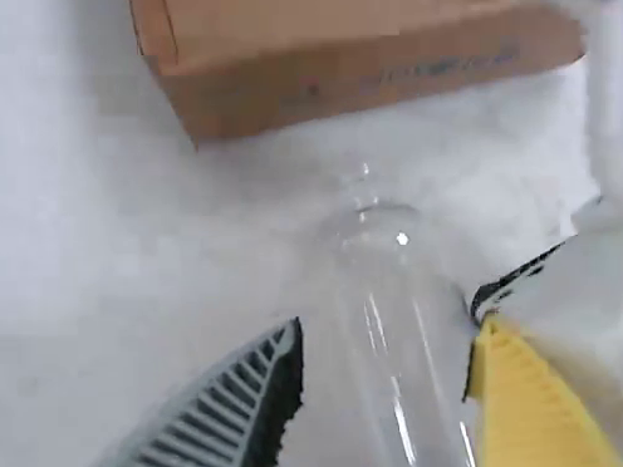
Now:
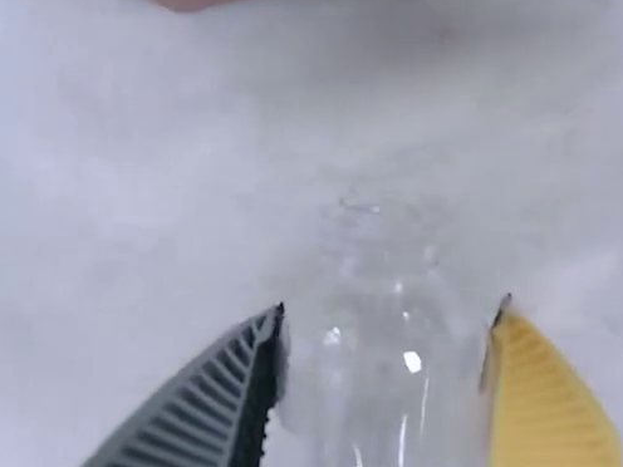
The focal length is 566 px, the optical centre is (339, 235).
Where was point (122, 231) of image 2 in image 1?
[121, 284]
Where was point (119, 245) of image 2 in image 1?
[118, 294]
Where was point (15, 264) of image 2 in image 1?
[35, 310]
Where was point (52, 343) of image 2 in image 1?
[53, 372]
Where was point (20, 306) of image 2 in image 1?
[33, 343]
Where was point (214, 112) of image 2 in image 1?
[195, 202]
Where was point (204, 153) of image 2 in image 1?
[186, 229]
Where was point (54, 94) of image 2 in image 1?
[85, 192]
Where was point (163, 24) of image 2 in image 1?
[166, 149]
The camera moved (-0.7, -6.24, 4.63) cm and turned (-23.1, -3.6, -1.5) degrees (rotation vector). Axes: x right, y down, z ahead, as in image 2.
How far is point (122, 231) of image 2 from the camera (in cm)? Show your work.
Match in image 1: (121, 284)
Lens distortion: small
Without the rotation = (121, 284) rotated by (23.1, 3.6, 1.5) degrees = (153, 45)
Disparity in y = 45 - 231 = -186 px
Pixels from centre = 45 - 235 = -190 px
Depth = (focal length × move down - pixels from centre × move ahead) / disparity = (566 × (-6.24) - (-190) × 4.63) / (-186) = (-3531.84 - (-879.7)) / (-186) = -2652.14 / (-186) = 14.3 cm
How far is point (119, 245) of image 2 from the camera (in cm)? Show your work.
Match in image 1: (118, 294)
Lens distortion: small
Without the rotation = (118, 294) rotated by (23.1, 3.6, 1.5) degrees = (152, 56)
Disparity in y = 56 - 245 = -189 px
Pixels from centre = 56 - 235 = -179 px
Depth = (focal length × move down - pixels from centre × move ahead) / disparity = (566 × (-6.24) - (-179) × 4.63) / (-189) = (-3531.84 - (-828.77)) / (-189) = -2703.07 / (-189) = 14.3 cm
